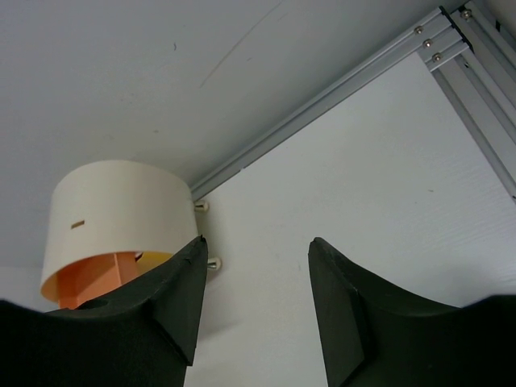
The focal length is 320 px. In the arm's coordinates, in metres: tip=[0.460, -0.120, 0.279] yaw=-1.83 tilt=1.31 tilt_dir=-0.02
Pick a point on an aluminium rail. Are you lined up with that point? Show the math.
Aluminium rail: pixel (339, 89)
Where the gripper would land if it went straight down: (431, 285)
Offset right in the picture ≈ -0.084 m
Offset up in the picture ≈ 0.318 m
Picture right, in the arm's axes = (cos(yaw), sin(yaw)) = (cos(-1.83), sin(-1.83)) = (-0.256, -0.967)
Picture up, in the arm's axes = (-sin(yaw), cos(yaw)) = (0.967, -0.256)
Move = offset right * picture right + offset up * picture up = -0.084 * (-0.256, -0.967) + 0.318 * (0.967, -0.256) = (0.329, 0.000) m
New position = tip + move = (0.460, -0.120) + (0.329, 0.000) = (0.789, -0.120) m
Distance to move = sqrt(0.329^2 + 0.000^2) = 0.329 m
Lined up (within 0.02 m)? 0.329 >= 0.02, so no
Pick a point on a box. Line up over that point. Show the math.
Box: pixel (113, 201)
Where the gripper would land if it went straight down: (431, 285)
Offset right in the picture ≈ -0.351 m
Offset up in the picture ≈ 0.126 m
Picture right, in the arm's axes = (cos(yaw), sin(yaw)) = (cos(-1.83), sin(-1.83)) = (-0.256, -0.967)
Picture up, in the arm's axes = (-sin(yaw), cos(yaw)) = (0.967, -0.256)
Move = offset right * picture right + offset up * picture up = -0.351 * (-0.256, -0.967) + 0.126 * (0.967, -0.256) = (0.212, 0.307) m
New position = tip + move = (0.460, -0.120) + (0.212, 0.307) = (0.672, 0.187) m
Distance to move = sqrt(0.212^2 + 0.307^2) = 0.373 m
Already lined up (within 0.02 m)? 0.373 >= 0.02, so no
